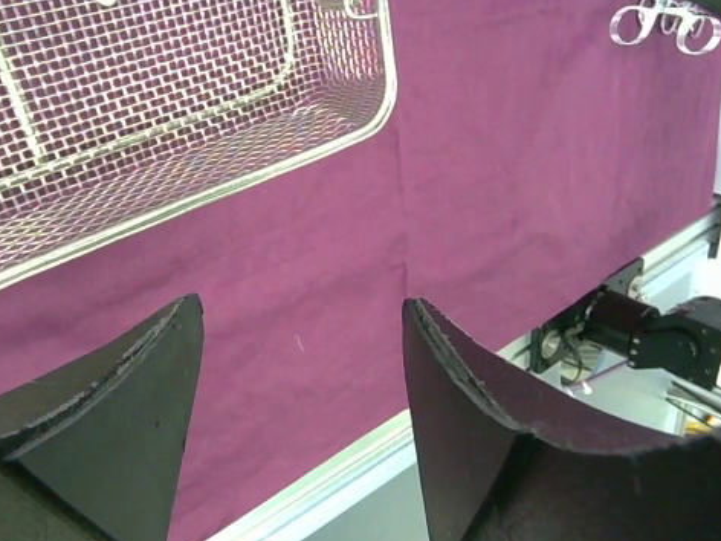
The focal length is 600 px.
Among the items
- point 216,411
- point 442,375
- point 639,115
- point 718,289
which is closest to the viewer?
point 442,375

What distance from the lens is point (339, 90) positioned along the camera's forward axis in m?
0.339

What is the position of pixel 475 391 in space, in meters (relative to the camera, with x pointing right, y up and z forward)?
(0.017, -0.017, 0.089)

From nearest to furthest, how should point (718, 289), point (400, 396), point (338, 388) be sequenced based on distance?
point (338, 388) → point (400, 396) → point (718, 289)

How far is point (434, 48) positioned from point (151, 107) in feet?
0.678

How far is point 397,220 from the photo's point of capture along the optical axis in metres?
0.442

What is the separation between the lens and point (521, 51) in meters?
0.472

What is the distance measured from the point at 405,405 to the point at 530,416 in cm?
45.3

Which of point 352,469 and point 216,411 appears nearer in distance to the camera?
point 216,411

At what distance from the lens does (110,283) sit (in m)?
0.317

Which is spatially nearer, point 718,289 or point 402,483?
point 402,483

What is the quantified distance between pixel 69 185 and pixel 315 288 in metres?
0.178

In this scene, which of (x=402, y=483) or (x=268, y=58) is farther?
(x=402, y=483)

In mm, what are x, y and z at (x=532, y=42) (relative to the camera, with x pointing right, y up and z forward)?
(137, 182, 476)

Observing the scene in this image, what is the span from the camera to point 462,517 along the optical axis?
0.090m

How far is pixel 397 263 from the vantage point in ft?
1.498

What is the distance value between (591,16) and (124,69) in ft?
1.342

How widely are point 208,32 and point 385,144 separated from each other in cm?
14.9

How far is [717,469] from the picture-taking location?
0.038 m

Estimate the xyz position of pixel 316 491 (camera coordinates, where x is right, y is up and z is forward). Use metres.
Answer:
(-0.035, -0.175, 0.485)

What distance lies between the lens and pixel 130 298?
1.073ft

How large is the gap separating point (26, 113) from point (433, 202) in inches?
11.35

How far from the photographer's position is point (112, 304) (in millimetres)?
321
